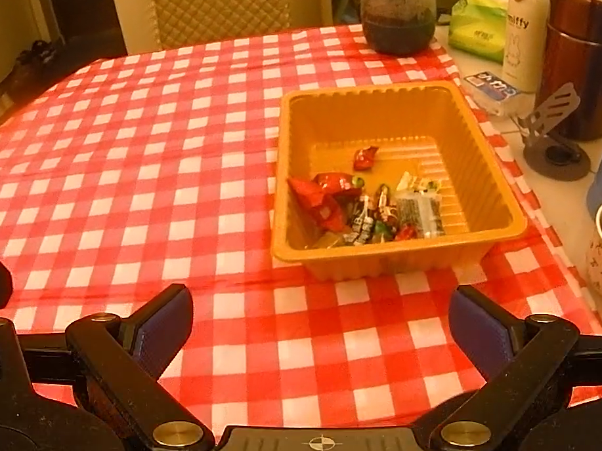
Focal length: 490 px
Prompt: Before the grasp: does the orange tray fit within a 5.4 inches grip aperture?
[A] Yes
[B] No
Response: [B]

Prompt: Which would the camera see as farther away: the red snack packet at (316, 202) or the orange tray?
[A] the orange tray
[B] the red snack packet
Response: [A]

